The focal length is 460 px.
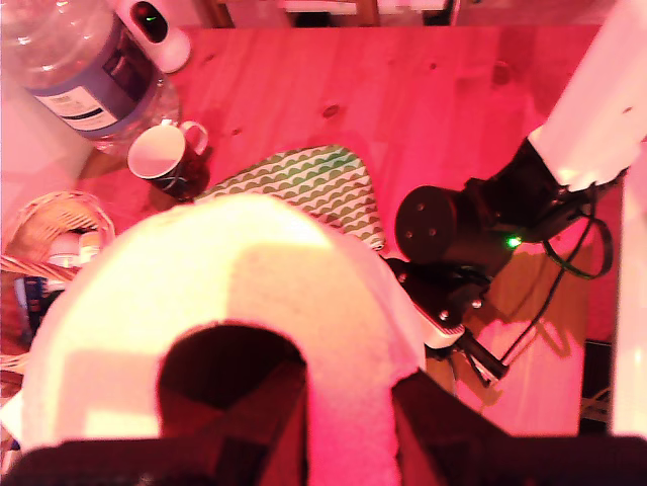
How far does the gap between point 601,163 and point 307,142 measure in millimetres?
413

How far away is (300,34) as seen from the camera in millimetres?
731

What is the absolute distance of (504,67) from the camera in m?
0.612

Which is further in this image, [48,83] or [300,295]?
[48,83]

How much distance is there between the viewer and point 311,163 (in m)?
0.577

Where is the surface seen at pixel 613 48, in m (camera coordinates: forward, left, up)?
(0.255, -0.157, 0.111)

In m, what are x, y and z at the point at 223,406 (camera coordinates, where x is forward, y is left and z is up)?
(0.128, 0.030, -0.044)

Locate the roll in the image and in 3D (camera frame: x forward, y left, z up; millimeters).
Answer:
(203, 285), at (103, 29, -8)

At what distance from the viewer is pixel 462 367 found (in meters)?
0.484

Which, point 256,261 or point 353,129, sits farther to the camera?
point 353,129

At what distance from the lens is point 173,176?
0.602m

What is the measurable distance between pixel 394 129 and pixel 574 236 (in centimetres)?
26.0

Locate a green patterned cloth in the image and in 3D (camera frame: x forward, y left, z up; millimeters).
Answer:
[314, 186], at (584, 20, 79)

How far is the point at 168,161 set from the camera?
609mm

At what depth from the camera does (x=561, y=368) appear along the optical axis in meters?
0.462

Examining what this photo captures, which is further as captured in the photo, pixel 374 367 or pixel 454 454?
pixel 374 367

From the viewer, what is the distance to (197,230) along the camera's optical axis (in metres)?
0.107

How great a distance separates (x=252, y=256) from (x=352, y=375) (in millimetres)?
35

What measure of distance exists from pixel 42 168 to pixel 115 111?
154mm
